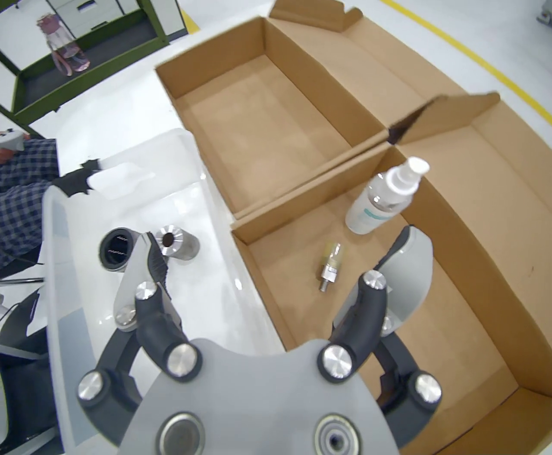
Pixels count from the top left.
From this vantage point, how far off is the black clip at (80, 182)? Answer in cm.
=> About 25cm.
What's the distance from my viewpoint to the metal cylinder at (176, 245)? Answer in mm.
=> Maybe 248mm.
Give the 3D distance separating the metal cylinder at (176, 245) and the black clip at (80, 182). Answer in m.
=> Roughly 0.15m.
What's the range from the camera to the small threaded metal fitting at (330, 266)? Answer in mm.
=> About 244mm from the camera.
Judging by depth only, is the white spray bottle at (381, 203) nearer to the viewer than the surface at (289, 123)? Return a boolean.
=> true
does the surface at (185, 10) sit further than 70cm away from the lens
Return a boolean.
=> true
